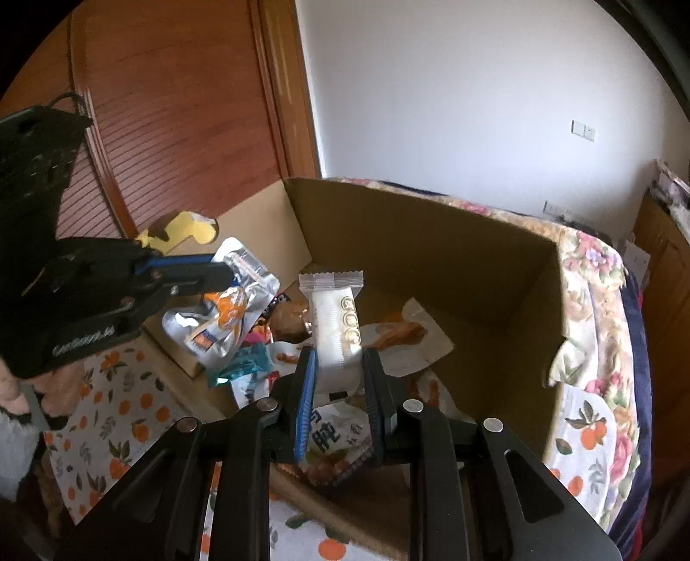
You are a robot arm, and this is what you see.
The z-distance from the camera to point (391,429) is 7 cm.
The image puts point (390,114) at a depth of 153 cm.
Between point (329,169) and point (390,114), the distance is 74 cm.
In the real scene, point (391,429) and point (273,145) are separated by 114 cm, point to point.
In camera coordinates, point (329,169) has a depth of 210 cm.
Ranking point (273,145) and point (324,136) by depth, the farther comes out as point (324,136).
